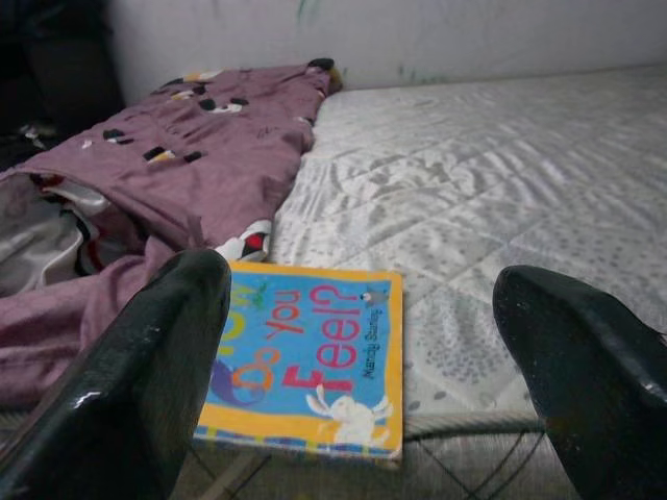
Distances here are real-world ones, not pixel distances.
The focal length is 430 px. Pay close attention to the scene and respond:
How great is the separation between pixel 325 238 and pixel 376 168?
240 millimetres

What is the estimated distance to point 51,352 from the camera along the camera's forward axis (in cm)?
28.2

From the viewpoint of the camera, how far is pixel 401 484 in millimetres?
241

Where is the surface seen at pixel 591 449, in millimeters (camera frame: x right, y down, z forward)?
(41, 32, 67)

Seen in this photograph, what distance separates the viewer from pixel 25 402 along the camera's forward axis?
0.877ft

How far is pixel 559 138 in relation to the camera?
2.391 ft

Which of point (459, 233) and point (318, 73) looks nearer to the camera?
point (459, 233)

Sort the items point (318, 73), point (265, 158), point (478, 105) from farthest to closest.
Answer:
point (318, 73) > point (478, 105) > point (265, 158)

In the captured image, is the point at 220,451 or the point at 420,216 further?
the point at 420,216

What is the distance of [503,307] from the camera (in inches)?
3.87

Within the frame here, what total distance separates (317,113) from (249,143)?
0.37m

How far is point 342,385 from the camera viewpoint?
0.27m

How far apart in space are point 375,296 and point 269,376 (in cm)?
11.0

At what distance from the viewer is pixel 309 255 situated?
0.45 m

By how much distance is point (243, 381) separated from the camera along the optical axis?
270 millimetres

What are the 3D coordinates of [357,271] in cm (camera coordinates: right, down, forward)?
(2.1, 1.9, 36.8)

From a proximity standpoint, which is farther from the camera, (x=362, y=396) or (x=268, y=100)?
(x=268, y=100)

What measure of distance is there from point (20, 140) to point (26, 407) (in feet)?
3.99

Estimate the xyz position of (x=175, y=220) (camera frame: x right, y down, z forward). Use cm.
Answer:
(-14.5, -2.7, 38.5)

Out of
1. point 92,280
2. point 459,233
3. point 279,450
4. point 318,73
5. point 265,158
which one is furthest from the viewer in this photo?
point 318,73

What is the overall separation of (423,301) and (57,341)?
0.27 metres

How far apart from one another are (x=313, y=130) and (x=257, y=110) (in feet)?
0.72

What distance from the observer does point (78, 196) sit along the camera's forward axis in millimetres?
343
